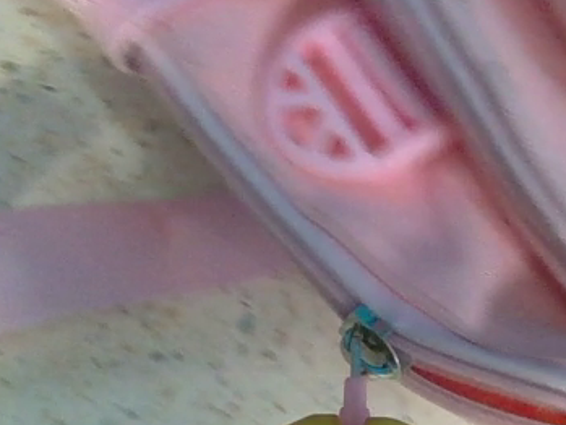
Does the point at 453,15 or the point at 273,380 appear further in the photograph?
the point at 273,380

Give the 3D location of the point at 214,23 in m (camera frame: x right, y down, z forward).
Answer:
(-0.012, -0.034, 0.115)

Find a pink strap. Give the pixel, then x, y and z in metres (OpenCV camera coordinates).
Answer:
(17, 281), at (-0.060, 0.016, 0.147)

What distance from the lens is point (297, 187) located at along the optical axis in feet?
0.366

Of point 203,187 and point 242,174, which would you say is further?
point 203,187

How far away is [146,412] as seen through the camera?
151mm

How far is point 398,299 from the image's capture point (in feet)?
0.351

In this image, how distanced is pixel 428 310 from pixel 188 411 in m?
0.073

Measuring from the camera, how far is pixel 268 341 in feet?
0.519

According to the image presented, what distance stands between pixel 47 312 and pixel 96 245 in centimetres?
1.8

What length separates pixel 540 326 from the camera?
0.109 meters

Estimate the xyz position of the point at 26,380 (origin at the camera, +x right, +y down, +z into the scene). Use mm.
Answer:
(-58, 38, 148)

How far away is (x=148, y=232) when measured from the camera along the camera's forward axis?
15.6 centimetres

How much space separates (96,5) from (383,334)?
78 mm

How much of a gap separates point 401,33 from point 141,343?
9.3cm

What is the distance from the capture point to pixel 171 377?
153mm

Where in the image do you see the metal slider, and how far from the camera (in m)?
[368,347], 0.103 m

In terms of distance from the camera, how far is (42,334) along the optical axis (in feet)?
0.491

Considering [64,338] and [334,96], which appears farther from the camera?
[64,338]
